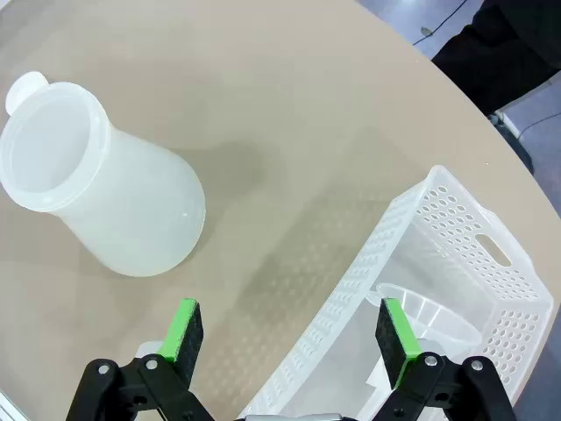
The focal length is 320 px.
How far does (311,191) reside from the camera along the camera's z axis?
0.910 feet

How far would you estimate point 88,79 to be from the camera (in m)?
0.25

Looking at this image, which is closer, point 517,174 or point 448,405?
point 448,405

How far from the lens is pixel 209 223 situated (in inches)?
10.19

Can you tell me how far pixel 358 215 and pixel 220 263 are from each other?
0.13m

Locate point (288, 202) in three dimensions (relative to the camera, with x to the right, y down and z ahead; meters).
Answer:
(0.006, -0.010, 0.273)

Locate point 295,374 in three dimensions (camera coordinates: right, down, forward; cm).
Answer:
(0.9, 10.6, 19.4)

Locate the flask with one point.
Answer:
[132,211]

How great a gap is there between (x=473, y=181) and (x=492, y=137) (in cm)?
7.8

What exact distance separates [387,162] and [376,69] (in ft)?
0.35

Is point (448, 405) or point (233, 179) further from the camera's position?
point (233, 179)

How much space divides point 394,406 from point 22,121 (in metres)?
0.15

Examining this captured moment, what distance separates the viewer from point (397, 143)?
0.985 feet

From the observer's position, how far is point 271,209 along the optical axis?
0.27m

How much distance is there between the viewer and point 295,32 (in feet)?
0.97

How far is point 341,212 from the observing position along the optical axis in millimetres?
280

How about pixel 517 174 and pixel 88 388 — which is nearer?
pixel 88 388

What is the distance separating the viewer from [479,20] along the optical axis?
58.9 cm
